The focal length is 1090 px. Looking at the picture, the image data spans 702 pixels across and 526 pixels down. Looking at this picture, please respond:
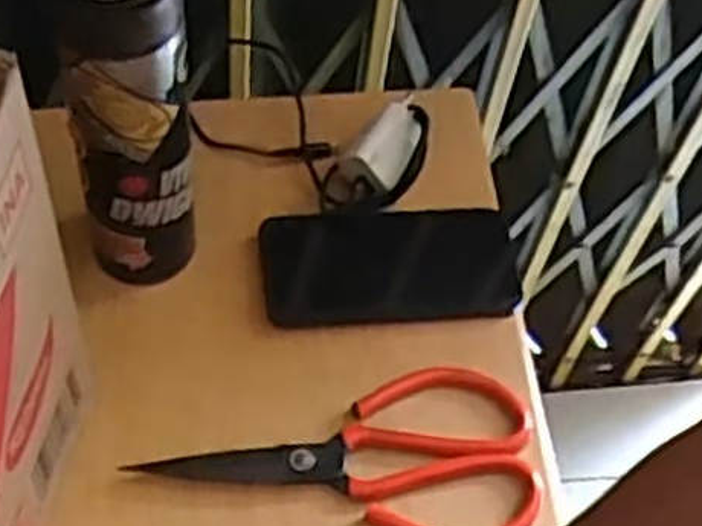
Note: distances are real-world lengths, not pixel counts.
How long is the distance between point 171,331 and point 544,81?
504 mm

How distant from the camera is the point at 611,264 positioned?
1.31m

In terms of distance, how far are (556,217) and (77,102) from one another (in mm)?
750

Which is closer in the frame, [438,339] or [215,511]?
[215,511]

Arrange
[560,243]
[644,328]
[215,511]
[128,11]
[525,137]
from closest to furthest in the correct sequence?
[128,11] < [215,511] < [525,137] < [560,243] < [644,328]

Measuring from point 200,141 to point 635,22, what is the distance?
0.44m

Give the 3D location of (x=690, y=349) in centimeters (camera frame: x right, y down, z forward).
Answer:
(44.9, 12.0, 152.1)

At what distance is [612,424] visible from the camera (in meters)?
1.53

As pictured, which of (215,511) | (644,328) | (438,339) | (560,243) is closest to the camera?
(215,511)

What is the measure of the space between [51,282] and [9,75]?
126 mm

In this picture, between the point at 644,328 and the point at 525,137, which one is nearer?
the point at 525,137

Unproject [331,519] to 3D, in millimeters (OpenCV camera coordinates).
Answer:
(-10, 141, 595)

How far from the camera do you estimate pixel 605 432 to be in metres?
1.53

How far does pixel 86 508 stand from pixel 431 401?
0.680ft

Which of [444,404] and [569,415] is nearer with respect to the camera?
[444,404]

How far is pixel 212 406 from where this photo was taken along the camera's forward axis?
62.5 cm

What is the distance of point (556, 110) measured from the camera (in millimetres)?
1063

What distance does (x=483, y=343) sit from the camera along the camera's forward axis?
2.182 ft

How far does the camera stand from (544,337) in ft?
4.68

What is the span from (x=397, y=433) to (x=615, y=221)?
2.219 feet

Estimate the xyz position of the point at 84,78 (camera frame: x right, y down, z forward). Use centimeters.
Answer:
(-12.7, -8.7, 51.9)

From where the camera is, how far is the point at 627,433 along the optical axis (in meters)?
1.53

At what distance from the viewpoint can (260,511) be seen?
0.59m
